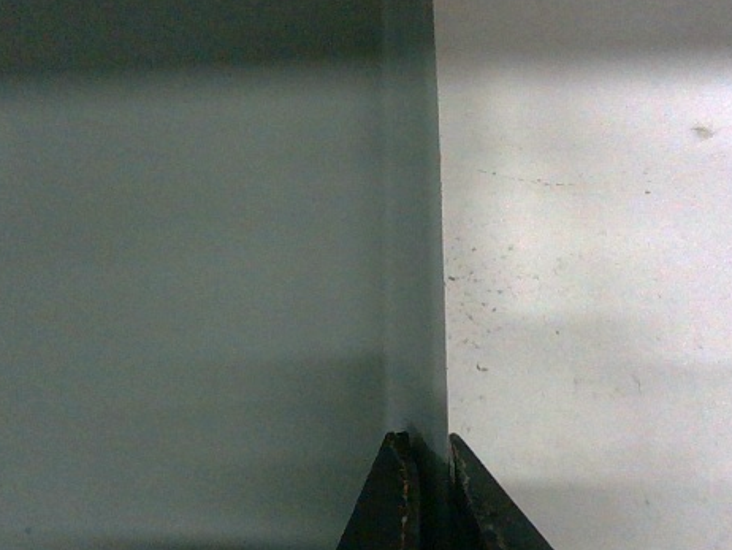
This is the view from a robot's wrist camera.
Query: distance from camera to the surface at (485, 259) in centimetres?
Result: 12.9 cm.
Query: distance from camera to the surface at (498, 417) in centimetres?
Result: 11.6 cm.
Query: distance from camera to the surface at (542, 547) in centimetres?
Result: 7.4 cm.
